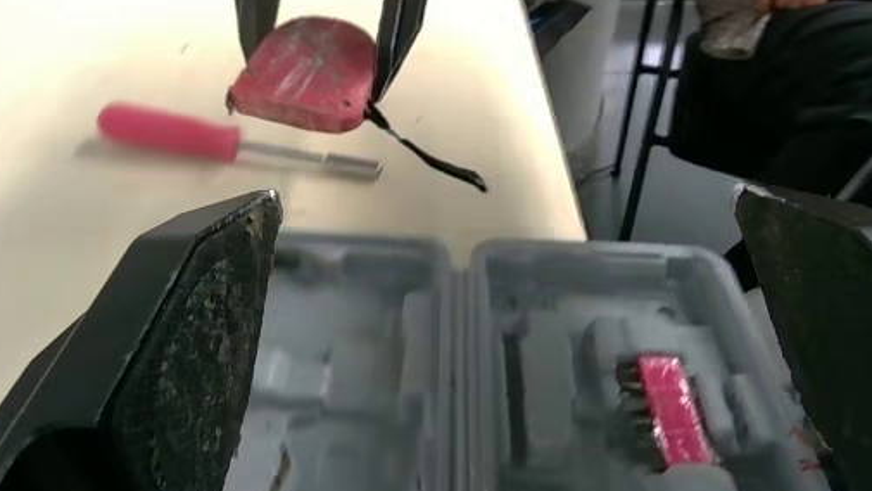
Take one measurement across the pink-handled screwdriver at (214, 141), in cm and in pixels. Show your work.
Actual size ≈ 17.1 cm
Edge pixels: (98, 117), (377, 177)
Size in the image = √((377 − 98)² + (177 − 117)²) = 285 px
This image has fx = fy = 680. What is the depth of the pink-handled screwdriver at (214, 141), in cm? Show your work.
Depth = focal length × actual size / size in the image = 680 × 17.1 / 285 = 40.8 cm
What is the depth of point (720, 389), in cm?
24.7
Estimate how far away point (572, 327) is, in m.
0.28
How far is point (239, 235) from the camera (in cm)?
8.6
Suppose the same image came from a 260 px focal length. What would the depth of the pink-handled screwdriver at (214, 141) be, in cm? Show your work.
Depth = focal length × actual size / size in the image = 260 × 17.1 / 285 = 15.6 cm
